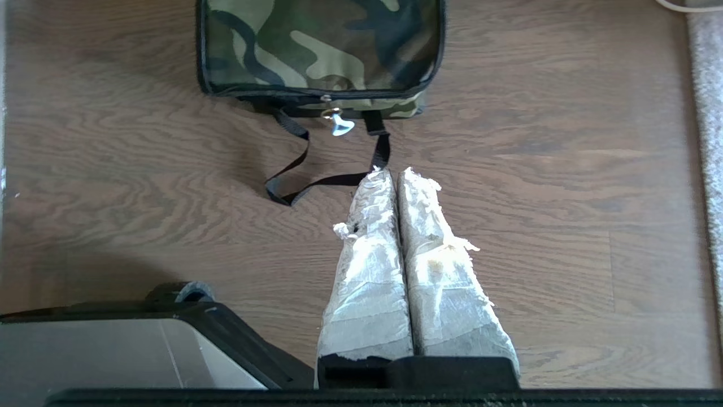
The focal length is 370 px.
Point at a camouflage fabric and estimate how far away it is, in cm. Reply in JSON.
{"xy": [330, 46], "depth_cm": 45.9}
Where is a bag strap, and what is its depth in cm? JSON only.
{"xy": [347, 180], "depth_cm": 59.5}
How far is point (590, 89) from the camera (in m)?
0.583
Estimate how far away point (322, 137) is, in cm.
61.9
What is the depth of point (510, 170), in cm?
58.8
